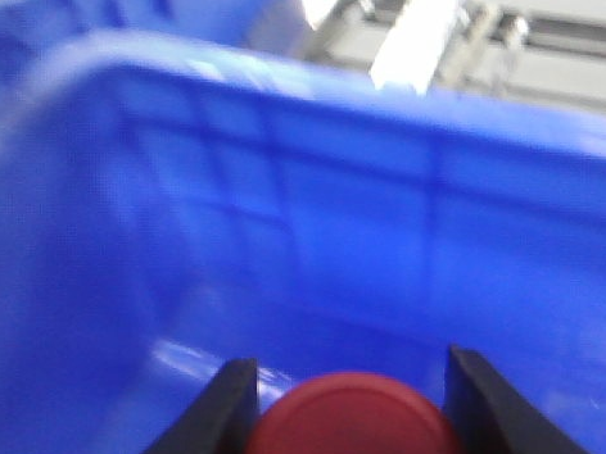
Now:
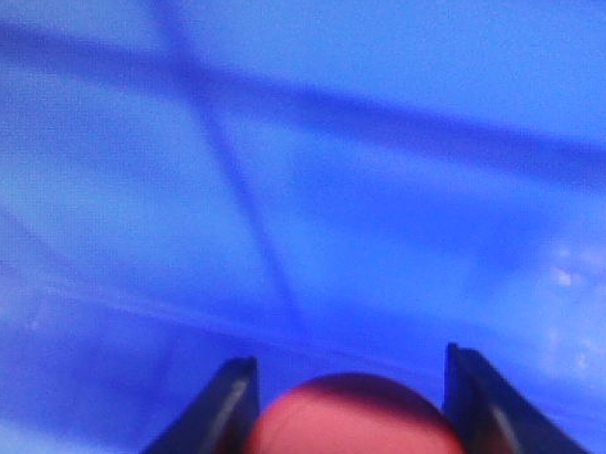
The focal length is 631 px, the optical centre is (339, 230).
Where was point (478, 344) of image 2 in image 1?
[516, 329]
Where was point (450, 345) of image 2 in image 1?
on the gripper
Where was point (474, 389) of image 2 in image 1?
on the gripper
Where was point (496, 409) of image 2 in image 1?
on the gripper
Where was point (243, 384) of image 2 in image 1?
on the gripper
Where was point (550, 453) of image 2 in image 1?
on the gripper
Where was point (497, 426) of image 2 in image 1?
on the gripper
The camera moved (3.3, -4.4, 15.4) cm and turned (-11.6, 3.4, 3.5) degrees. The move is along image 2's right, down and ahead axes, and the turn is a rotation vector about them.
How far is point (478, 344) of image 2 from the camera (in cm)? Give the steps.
In image 1: (516, 329)
Lens distortion: small
With the camera's turn undone = (516, 329) rotated by (11.6, -3.4, -3.5) degrees = (476, 190)
Disparity in y = 190 - 344 = -154 px
Pixels from centre = 190 - 230 = -40 px
Depth = (focal length * move down - pixels from centre * move ahead) / disparity = (631 * (-4.4) - (-40) * 15.4) / (-154) = (-2776.4 - (-616)) / (-154) = -2160.4 / (-154) = 14.0 cm
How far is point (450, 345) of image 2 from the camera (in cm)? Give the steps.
In image 1: it moves with the camera, so can't triangulate
Depth by eye: about 11.8 cm
